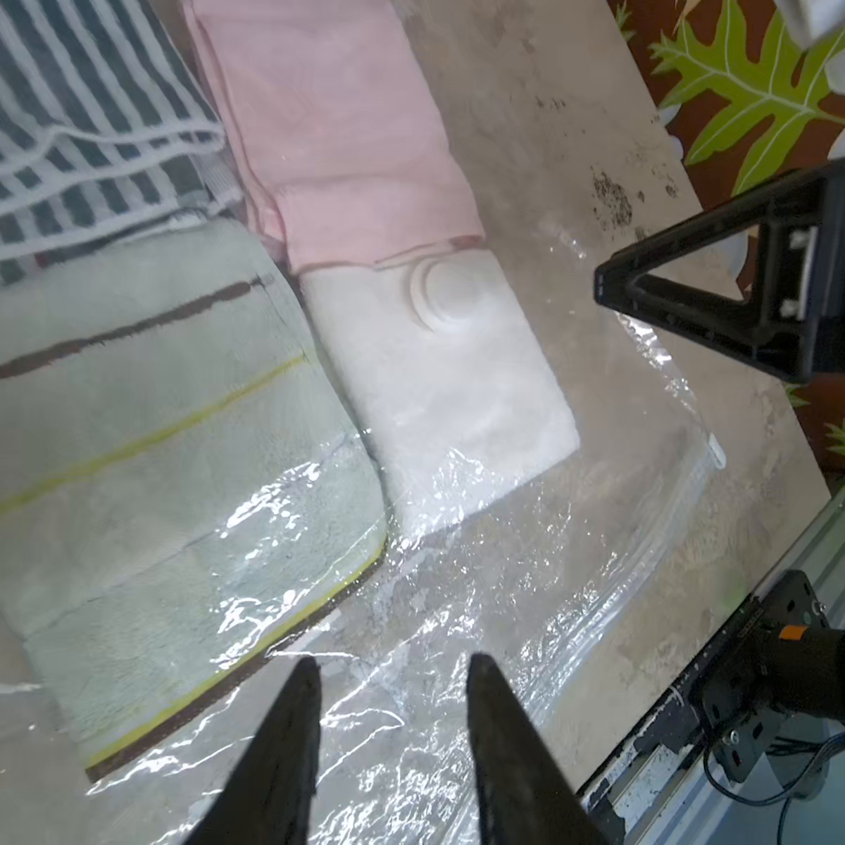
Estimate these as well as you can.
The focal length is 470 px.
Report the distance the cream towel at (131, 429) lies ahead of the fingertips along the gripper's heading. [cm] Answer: 12.8 cm
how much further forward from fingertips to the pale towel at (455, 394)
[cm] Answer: 21.4 cm
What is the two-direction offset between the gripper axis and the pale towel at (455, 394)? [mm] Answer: right: 35 mm; down: 38 mm
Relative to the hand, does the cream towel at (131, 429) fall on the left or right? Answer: left
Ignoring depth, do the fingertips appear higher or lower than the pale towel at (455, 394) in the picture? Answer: lower
